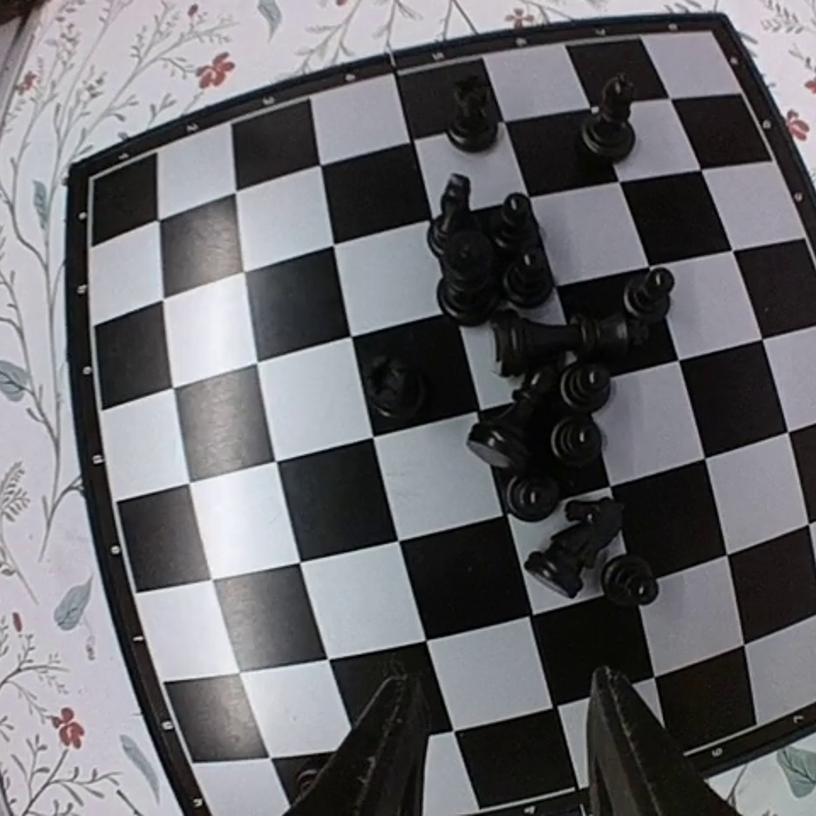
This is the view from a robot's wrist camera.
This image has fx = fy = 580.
From the fingertips, the distance to the pawn seen at (646, 296) comes to 11.6 cm.
The arm's lateral step to align the jaws with the black-and-grey chessboard seen at (301, 548) is 6.0 cm to the left.
The forward distance from the fingertips along the gripper's pointing direction to the black-and-grey chessboard seen at (301, 548) is 6.9 cm.
